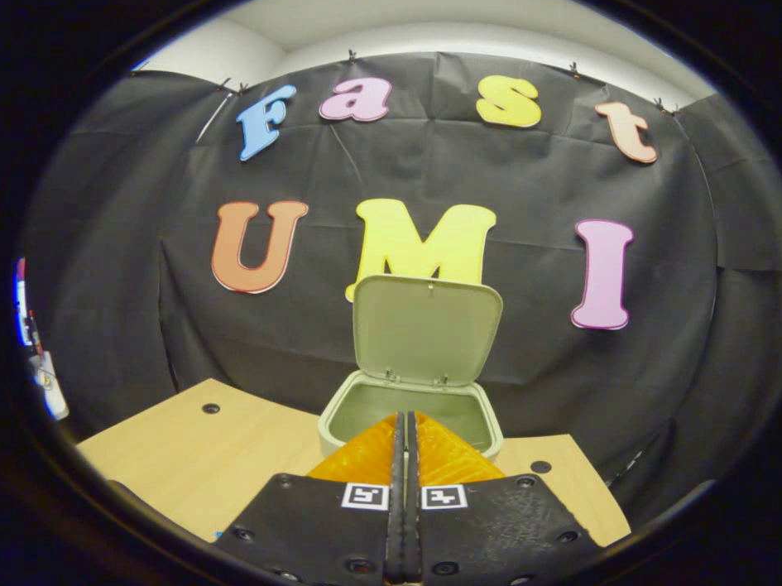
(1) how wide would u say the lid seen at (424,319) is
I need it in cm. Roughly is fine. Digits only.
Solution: 20
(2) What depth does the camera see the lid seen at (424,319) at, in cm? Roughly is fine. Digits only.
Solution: 37
